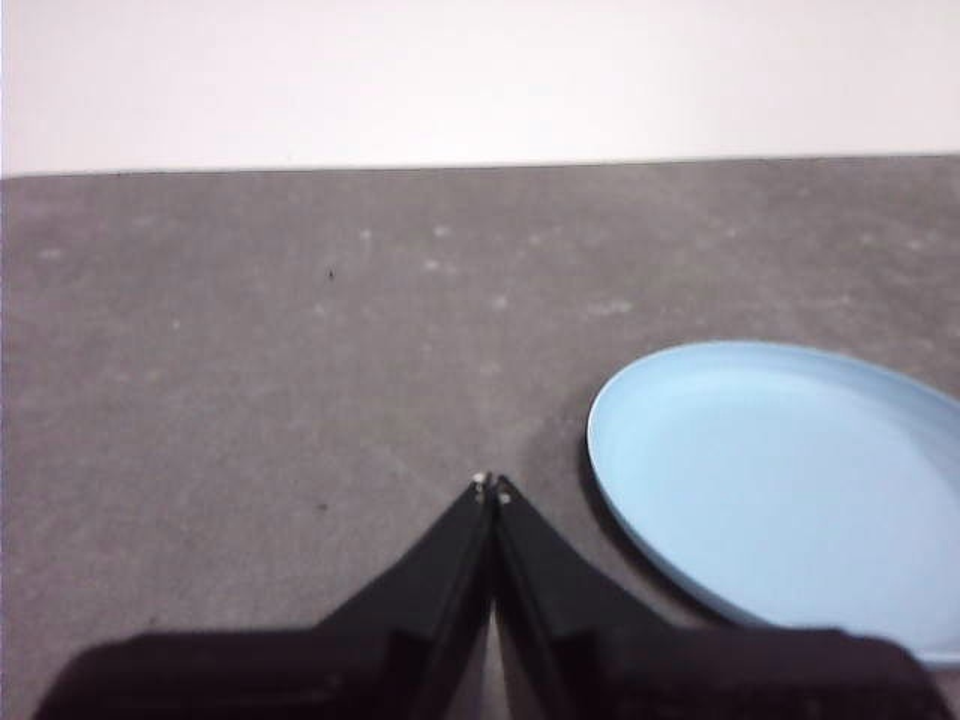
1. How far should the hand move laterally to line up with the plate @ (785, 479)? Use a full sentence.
The sideways correction needed to align the end effector with the plate @ (785, 479) is 5.5 in to the right.
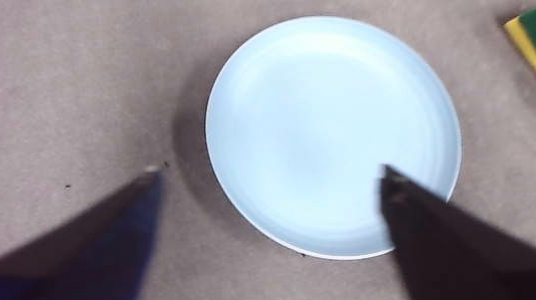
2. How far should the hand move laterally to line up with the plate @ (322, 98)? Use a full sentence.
The sideways correction needed to align the end effector with the plate @ (322, 98) is 1.7 in to the right.
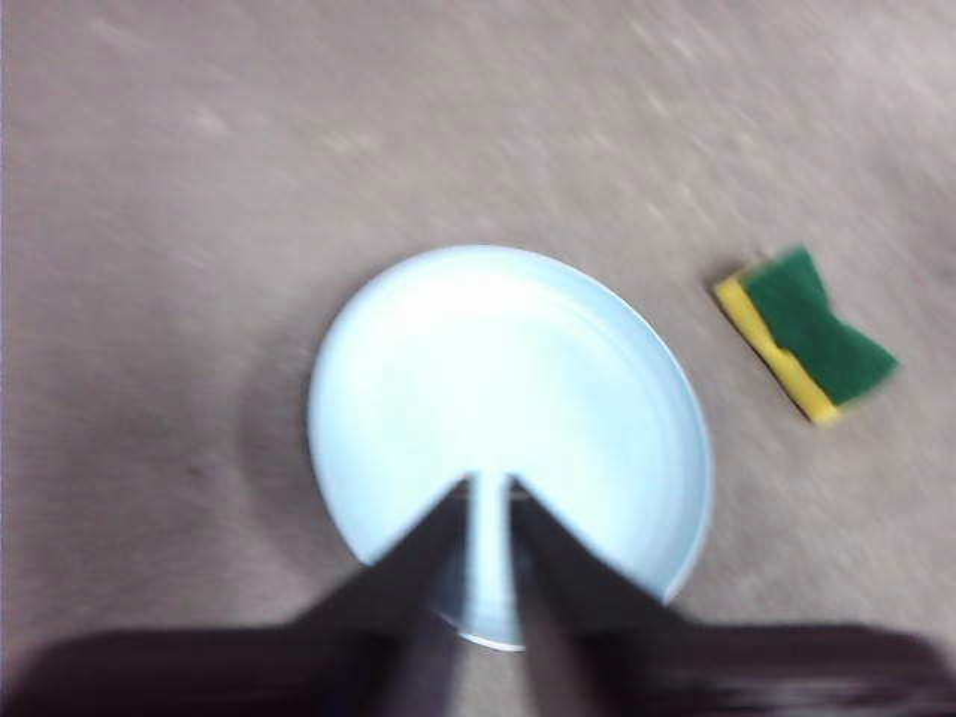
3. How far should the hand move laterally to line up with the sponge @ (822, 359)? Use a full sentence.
The sideways correction needed to align the end effector with the sponge @ (822, 359) is 7.9 in to the right.
